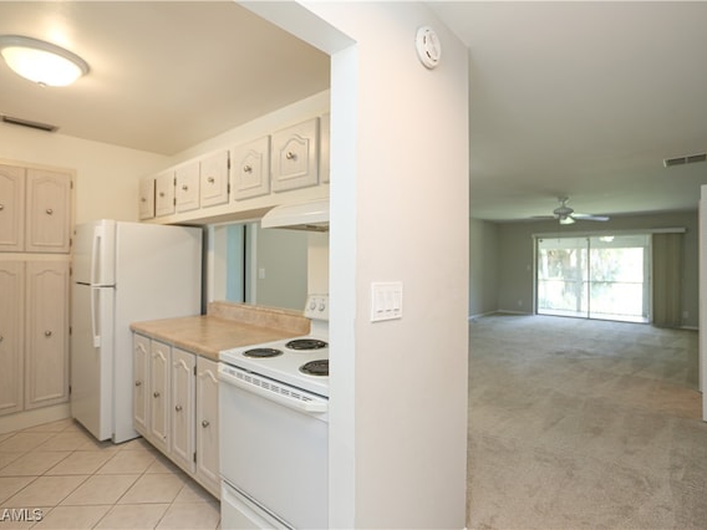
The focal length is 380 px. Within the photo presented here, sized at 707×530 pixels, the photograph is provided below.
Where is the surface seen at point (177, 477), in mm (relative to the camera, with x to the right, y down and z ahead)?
(-1121, 1350, 2426)

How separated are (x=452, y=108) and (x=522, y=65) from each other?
64 centimetres

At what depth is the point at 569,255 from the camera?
30.6ft

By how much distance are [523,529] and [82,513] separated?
234cm

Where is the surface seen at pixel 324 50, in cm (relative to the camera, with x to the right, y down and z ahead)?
(-10, -73, 130)

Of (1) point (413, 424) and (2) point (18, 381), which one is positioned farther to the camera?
(2) point (18, 381)

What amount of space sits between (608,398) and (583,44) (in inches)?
136

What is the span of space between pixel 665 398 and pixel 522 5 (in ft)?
13.5

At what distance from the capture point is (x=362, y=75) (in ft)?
4.10

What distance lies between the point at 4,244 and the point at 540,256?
33.2 ft

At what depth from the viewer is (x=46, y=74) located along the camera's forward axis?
207 cm

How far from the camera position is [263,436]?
1.63 m

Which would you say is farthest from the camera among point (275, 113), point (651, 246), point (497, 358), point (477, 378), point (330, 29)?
point (651, 246)

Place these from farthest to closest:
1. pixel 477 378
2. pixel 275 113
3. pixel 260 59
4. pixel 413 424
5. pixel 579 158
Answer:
1. pixel 477 378
2. pixel 579 158
3. pixel 275 113
4. pixel 260 59
5. pixel 413 424

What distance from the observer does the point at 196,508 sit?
2124 millimetres

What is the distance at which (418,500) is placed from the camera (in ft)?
4.96

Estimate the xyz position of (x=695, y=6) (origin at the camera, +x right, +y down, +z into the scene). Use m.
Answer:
(1.38, -1.05, 1.54)

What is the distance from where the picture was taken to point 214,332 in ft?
8.55

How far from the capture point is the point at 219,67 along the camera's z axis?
2165mm

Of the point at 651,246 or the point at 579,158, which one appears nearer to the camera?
the point at 579,158

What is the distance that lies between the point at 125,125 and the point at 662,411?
531 cm

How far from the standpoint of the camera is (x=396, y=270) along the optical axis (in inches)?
54.7

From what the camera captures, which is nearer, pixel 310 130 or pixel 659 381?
pixel 310 130
